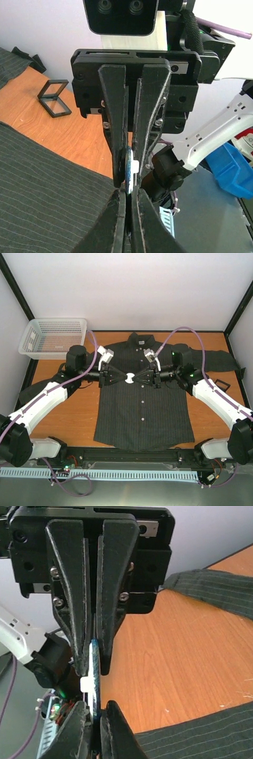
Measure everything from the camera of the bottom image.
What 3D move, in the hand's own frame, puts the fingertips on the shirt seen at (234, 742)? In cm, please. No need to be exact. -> 18 to the right; 20 down; 14 forward
